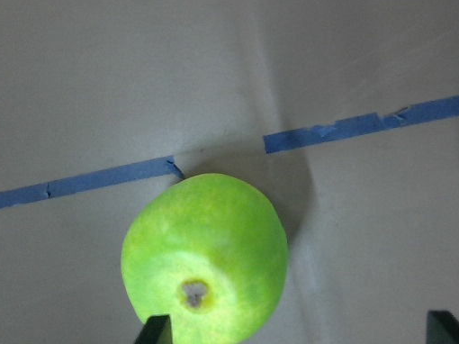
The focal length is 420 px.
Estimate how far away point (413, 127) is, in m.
0.207
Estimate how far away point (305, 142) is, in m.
0.216
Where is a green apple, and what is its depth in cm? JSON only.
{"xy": [204, 251], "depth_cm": 17.1}
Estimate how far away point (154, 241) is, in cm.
17.6
